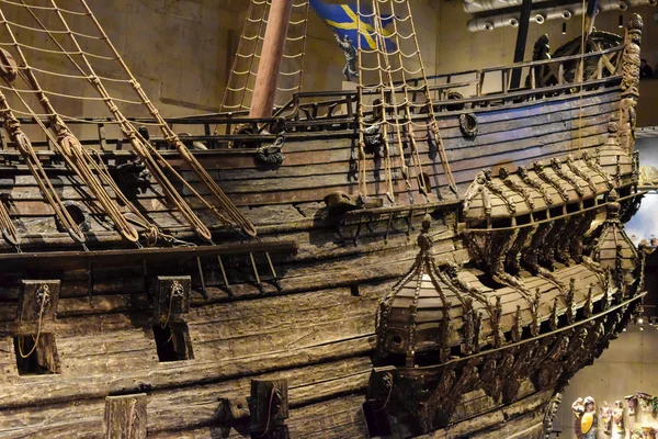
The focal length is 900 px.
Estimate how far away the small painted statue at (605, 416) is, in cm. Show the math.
Edges: (605, 401), (605, 434)
True size ≈ 35.9 cm
Apparent size = 434 - 401 = 33 px
Distance = focal length × true size / apparent size = 900 × 35.9 / 33 = 979.1 cm
